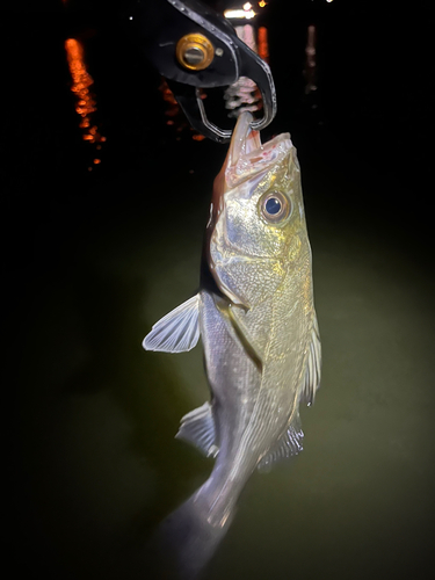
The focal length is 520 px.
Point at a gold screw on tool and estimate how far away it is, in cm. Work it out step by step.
Position in the image: (194, 51)
Opposite edges: (176, 43), (211, 59)
Size in the image = √((211 − 176)² + (59 − 43)²) = 38 px
Real size ≈ 2.2 cm
Depth = focal length × real size ÷ size in the image = 520 × 2.2 ÷ 38 = 30.1 cm
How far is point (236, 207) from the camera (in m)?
0.377
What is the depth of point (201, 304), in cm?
40.0
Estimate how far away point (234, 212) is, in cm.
37.7
